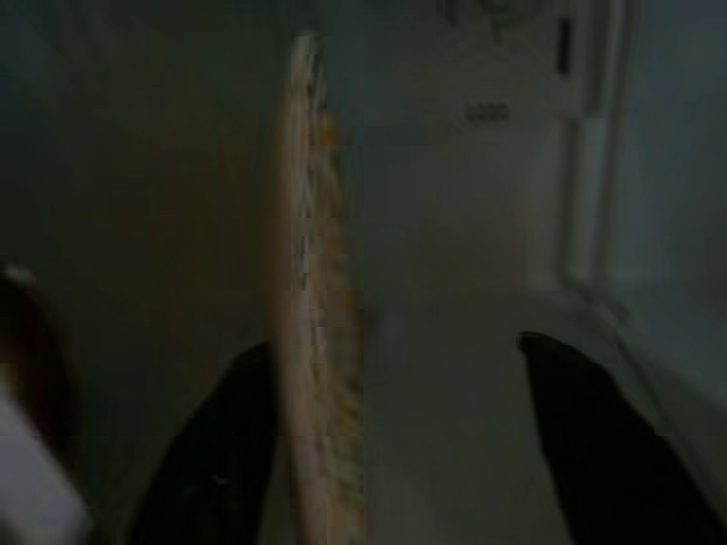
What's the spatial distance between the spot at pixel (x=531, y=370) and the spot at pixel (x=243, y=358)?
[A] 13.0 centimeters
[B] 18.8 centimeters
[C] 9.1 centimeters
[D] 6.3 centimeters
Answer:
D
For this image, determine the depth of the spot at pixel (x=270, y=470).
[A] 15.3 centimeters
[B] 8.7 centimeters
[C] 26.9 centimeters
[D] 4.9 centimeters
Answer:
B
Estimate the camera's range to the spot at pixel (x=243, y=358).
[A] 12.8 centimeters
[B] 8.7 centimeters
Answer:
B
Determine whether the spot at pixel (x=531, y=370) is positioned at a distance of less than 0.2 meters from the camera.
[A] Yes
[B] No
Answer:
A
